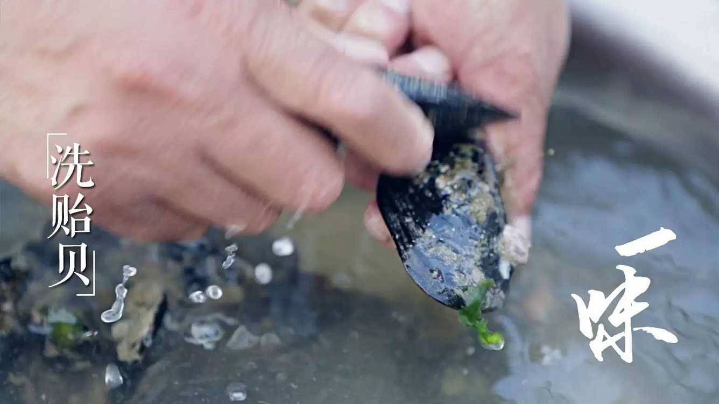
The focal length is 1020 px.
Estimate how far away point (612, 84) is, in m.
0.55
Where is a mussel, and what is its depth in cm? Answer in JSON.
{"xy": [450, 201], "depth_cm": 36.8}
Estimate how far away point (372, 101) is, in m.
0.33
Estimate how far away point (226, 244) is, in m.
0.48
